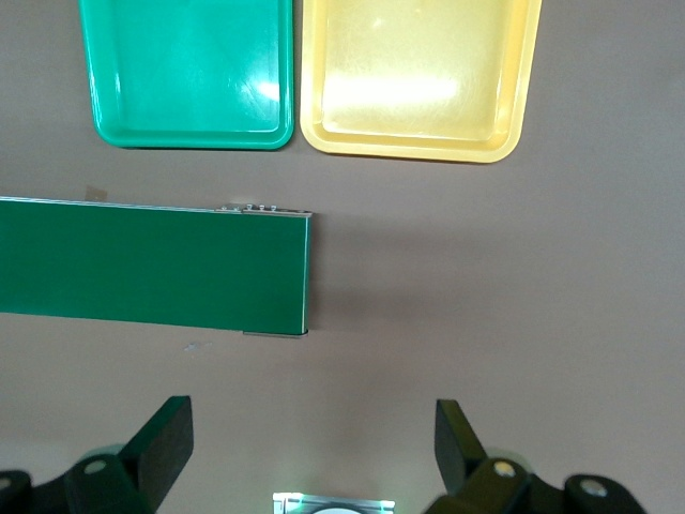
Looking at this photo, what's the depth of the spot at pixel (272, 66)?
0.510 metres
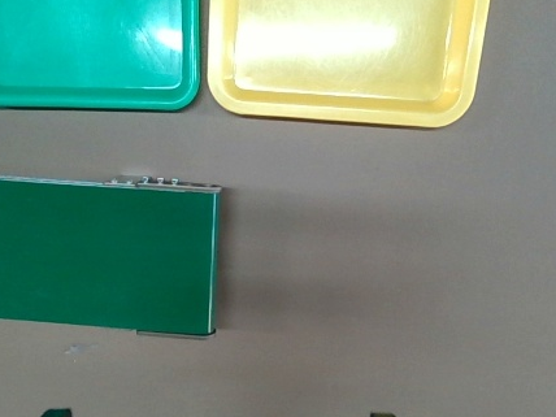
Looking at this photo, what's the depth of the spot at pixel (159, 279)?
0.505 metres
